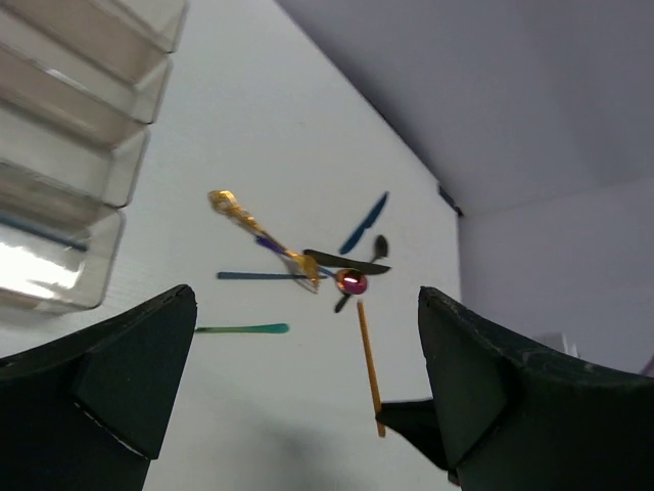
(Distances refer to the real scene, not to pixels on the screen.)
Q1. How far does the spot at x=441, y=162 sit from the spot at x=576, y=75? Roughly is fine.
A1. Around 31 centimeters

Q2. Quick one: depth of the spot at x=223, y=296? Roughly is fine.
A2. Around 43 centimeters

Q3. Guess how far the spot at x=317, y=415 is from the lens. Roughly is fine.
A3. Around 51 centimeters

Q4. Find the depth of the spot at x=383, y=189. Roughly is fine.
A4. Around 76 centimeters

